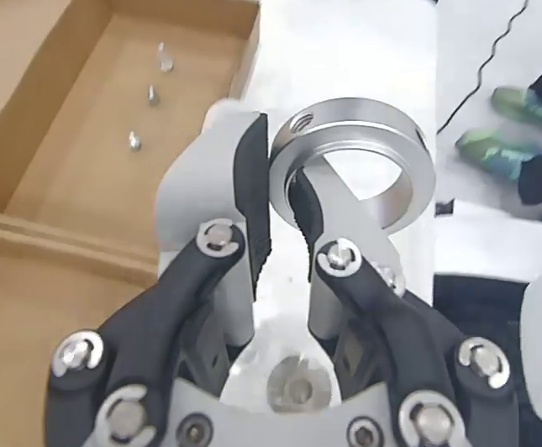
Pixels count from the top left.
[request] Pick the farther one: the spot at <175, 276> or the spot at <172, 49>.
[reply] the spot at <172, 49>
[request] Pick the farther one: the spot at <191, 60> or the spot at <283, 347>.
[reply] the spot at <191, 60>
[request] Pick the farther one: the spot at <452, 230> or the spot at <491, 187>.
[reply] the spot at <491, 187>
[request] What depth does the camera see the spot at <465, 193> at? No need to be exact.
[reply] about 121cm
